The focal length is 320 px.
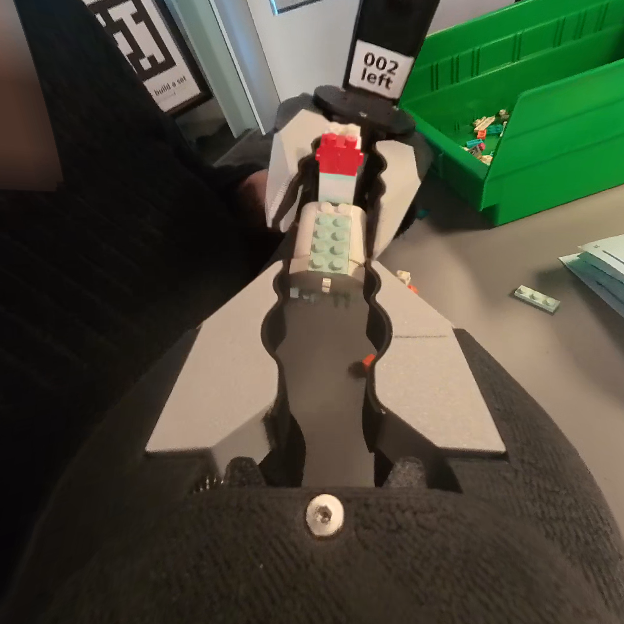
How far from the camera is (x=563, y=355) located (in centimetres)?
17.3

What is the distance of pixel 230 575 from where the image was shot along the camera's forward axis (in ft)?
0.155

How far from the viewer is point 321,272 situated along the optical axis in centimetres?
12.6

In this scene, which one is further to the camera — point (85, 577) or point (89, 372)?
point (89, 372)

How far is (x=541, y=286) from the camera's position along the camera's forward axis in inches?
8.05

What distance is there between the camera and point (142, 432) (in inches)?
2.77

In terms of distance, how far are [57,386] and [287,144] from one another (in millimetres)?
169

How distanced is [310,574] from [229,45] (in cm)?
329.1

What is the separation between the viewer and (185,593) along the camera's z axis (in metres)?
0.046

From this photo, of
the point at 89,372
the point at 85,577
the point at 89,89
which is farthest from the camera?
the point at 89,89

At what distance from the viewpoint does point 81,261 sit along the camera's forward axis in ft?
0.630

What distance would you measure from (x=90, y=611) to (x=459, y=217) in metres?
0.300

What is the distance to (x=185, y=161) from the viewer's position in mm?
295

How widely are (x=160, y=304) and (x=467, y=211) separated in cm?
25.9

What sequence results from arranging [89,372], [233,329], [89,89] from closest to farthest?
[233,329] → [89,372] → [89,89]

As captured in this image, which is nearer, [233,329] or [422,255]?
[233,329]

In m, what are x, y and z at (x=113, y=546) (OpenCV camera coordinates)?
(-0.030, 0.035, 0.053)

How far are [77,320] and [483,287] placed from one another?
0.252 m

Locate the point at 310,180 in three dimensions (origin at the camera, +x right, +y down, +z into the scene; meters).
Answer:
(0.000, -0.067, 0.157)

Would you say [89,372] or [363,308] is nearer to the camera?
[89,372]

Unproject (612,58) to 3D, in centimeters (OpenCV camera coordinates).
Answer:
(34.3, -29.0, 32.9)

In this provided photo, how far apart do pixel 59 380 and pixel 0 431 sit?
2.8cm

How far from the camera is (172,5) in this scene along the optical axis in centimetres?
244.2
